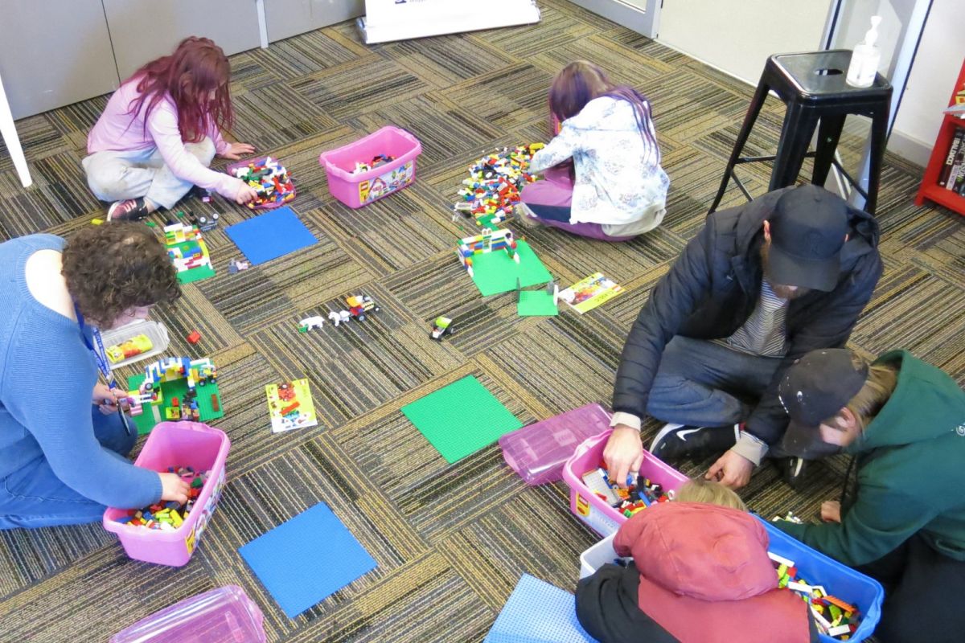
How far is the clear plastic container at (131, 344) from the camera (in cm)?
276.0
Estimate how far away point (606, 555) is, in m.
2.010
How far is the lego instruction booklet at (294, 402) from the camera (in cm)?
260.9
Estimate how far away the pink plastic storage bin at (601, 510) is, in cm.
226.2
